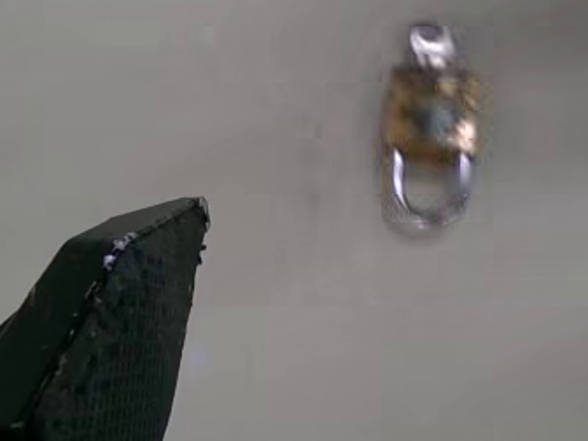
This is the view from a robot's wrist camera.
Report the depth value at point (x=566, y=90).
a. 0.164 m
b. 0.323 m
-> a
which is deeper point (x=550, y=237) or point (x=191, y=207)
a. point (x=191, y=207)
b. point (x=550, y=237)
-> b
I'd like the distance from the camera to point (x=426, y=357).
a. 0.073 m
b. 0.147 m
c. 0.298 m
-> b
